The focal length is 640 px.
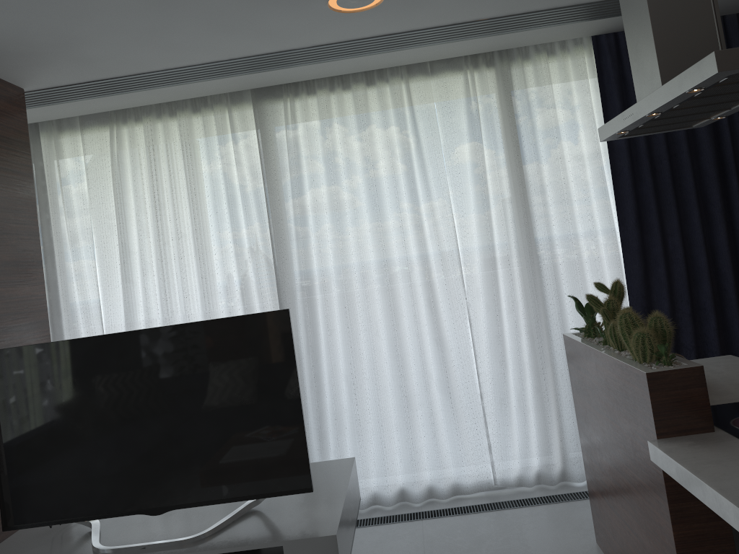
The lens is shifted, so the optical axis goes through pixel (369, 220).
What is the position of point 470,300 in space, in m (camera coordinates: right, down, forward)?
(0.59, 0.47, 3.75)

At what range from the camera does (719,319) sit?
367 cm

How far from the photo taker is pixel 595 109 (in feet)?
12.5

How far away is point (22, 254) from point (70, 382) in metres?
0.86

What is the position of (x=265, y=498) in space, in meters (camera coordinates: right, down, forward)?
(-0.42, 1.12, 2.57)

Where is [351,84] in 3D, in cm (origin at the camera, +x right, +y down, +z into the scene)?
(-11, -82, 387)

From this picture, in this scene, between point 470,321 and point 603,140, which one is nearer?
point 603,140

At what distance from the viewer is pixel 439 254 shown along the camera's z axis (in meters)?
3.77

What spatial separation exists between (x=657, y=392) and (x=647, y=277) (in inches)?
73.2

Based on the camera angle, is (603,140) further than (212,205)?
No

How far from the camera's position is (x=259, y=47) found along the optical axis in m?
3.16

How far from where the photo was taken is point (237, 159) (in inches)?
153

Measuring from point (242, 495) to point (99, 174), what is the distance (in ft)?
7.66

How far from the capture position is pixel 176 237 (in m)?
3.89

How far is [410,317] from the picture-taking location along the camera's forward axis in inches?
149

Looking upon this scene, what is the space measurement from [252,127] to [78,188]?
1141 mm

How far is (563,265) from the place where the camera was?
377 cm

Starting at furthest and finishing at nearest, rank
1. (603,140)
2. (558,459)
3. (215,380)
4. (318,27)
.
(558,459)
(318,27)
(603,140)
(215,380)

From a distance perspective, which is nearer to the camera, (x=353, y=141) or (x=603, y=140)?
(x=603, y=140)

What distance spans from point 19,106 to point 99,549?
2.11 metres

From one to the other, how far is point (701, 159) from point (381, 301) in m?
2.03

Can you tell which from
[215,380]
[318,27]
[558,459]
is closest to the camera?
[215,380]

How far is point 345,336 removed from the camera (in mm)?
3767
